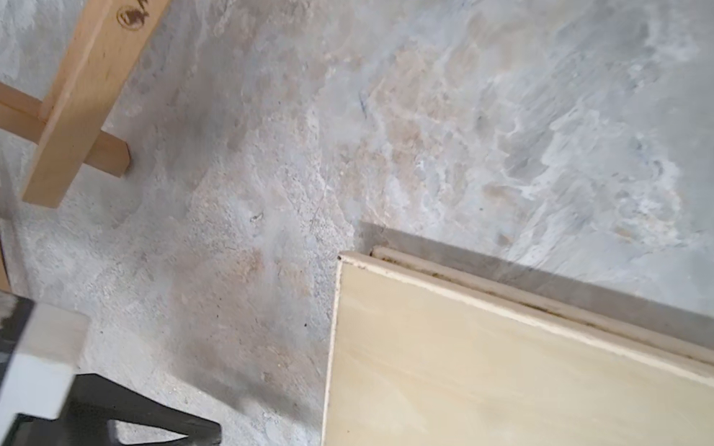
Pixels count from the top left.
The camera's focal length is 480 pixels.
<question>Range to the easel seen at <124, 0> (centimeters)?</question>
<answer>20 centimeters.</answer>
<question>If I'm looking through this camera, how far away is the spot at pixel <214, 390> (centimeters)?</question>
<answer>31 centimeters.</answer>
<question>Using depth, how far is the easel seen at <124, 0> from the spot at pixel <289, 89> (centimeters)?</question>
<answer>8 centimeters.</answer>
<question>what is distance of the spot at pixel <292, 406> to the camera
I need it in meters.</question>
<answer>0.27 meters.</answer>
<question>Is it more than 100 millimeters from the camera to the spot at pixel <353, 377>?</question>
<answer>Yes.</answer>
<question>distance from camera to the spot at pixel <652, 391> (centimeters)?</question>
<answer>16 centimeters.</answer>
